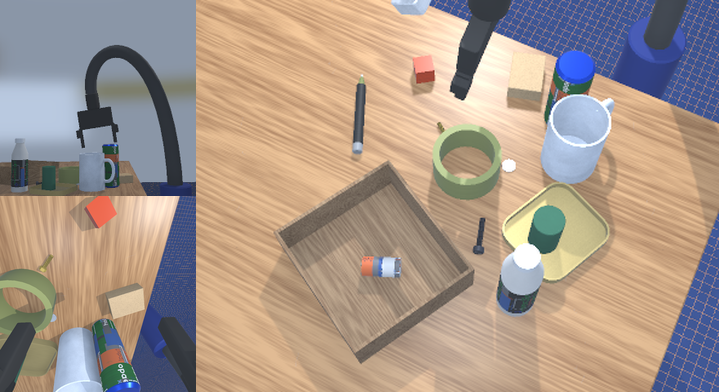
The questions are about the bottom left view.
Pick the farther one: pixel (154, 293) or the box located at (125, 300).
Pixel (154, 293)
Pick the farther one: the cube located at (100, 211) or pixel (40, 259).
Pixel (40, 259)
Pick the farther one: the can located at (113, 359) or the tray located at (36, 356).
The tray
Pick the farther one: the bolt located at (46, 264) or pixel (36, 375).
Pixel (36, 375)
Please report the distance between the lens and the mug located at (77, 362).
20.0 cm
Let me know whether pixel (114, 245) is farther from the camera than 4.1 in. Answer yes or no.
Yes
